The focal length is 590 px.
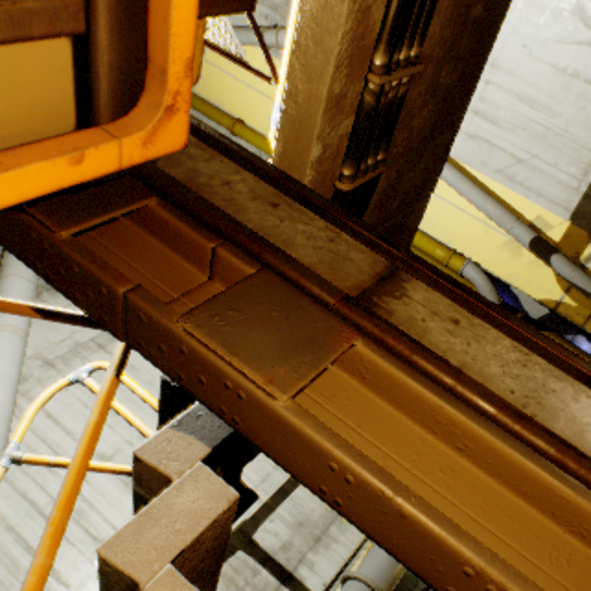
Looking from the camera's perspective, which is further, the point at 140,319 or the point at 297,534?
the point at 297,534

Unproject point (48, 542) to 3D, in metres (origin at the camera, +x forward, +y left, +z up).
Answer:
(2.30, 0.94, -0.96)

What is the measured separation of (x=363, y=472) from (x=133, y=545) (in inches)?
42.7

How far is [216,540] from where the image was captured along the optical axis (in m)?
2.58

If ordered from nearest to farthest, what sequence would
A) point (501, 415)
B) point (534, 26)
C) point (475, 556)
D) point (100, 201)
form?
1. point (475, 556)
2. point (501, 415)
3. point (100, 201)
4. point (534, 26)

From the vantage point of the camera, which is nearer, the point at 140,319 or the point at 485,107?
the point at 140,319

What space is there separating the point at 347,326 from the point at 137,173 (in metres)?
1.23

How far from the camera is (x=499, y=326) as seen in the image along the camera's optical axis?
243cm

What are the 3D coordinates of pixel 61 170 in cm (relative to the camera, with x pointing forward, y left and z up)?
(176, 65, 34)

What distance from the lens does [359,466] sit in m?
1.71

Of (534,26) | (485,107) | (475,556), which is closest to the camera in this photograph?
(475,556)

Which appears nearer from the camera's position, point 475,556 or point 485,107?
point 475,556

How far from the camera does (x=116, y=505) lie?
7.54 m

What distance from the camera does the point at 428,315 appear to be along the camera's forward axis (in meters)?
2.42

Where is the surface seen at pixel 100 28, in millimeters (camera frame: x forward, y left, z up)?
(1741, 527, 728)

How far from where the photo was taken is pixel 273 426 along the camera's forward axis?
1.87m

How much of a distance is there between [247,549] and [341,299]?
607 centimetres

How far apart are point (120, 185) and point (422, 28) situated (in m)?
1.69

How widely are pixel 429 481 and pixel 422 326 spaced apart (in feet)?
2.21

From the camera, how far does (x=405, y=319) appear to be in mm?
2377

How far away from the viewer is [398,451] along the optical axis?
1.98m

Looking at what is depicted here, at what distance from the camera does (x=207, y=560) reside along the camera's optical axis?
2.65 metres

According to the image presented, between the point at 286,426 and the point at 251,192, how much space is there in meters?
1.37
